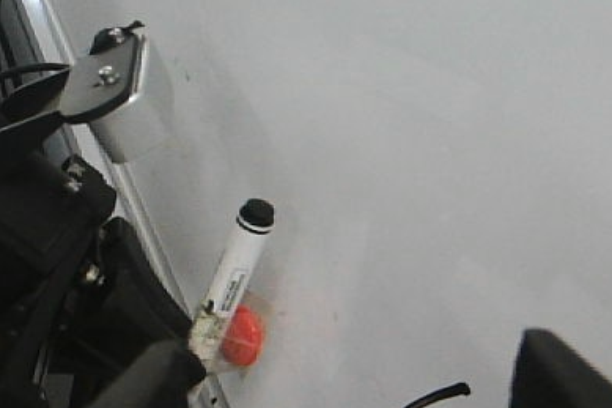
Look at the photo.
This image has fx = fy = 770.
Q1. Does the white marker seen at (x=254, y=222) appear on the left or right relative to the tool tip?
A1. left

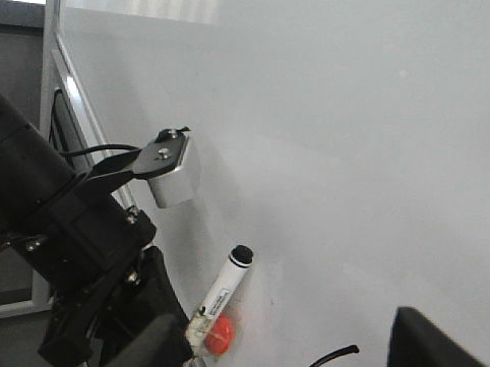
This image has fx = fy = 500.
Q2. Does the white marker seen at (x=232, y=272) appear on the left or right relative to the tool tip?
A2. left

